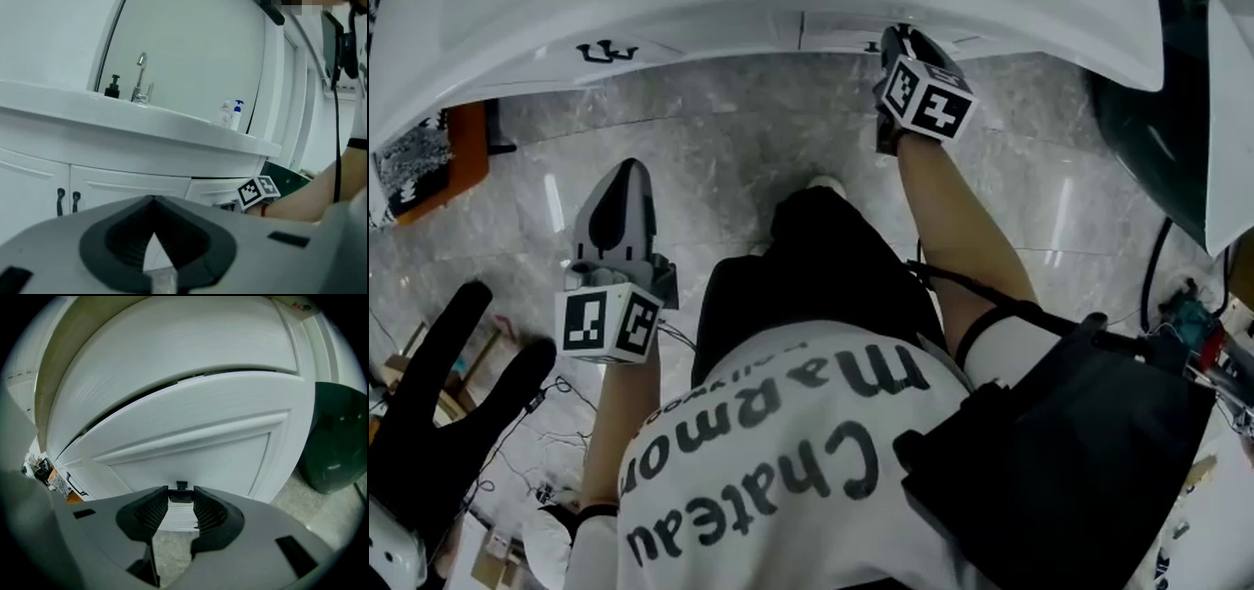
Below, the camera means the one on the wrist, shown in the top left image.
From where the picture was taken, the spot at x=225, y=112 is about 25.5 inches away.
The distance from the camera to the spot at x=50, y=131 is 6.2 inches.
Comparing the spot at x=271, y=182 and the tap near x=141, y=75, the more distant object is the tap near x=141, y=75.
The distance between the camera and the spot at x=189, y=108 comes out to 40.6 inches.
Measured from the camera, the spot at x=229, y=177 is 16.7 inches away.
